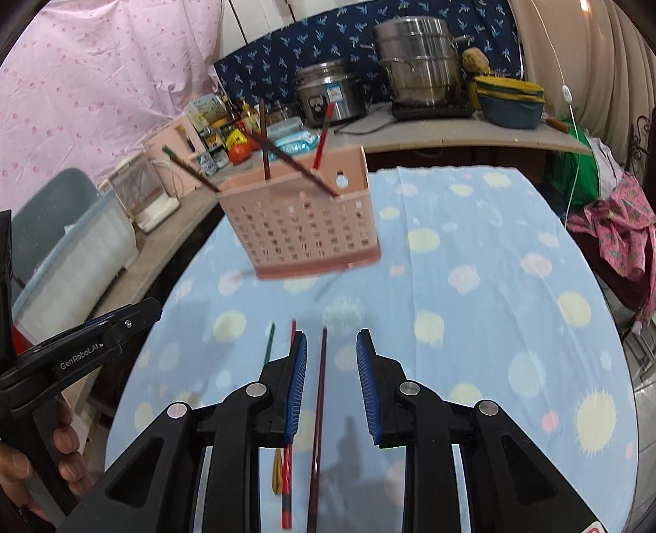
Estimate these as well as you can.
Query: Estimate how far from the lens point (482, 370) is. Report lengths in m.
Result: 0.205
Query: Estimate how far from the lens point (304, 160) is. Report lengths in m.
Result: 0.318
Query: Estimate how far from the lens point (240, 81) is. Report lengths in m.
Result: 1.053
Query: Estimate how far from the lens point (335, 289) is. Report lengths in m.
Result: 0.331
Query: Estimate how far from the lens point (219, 445) is. Report lengths in m.
Result: 0.052
Query: Estimate how far from the lens point (286, 477) is. Report lengths in m.
Result: 0.178
Query: Along the viewing direction, how far away is point (528, 277) in m?
Result: 0.255
Query: How far would I have to move to get from point (482, 370) to point (335, 289) in a straight line in m?
Result: 0.198
